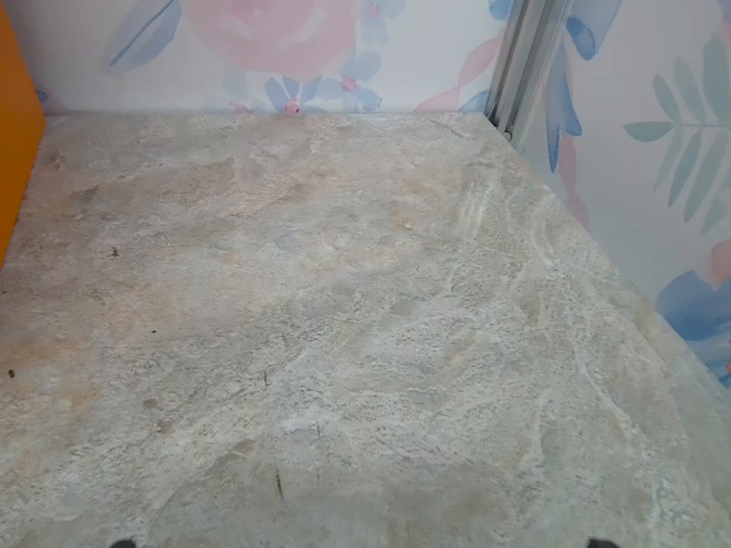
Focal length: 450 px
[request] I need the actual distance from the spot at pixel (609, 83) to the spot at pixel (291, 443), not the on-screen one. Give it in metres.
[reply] roughly 0.355 m
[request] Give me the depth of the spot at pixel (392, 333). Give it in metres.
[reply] roughly 0.239 m
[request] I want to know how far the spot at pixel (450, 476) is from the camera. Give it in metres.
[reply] roughly 0.185 m
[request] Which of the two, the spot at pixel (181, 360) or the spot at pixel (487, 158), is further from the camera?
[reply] the spot at pixel (487, 158)
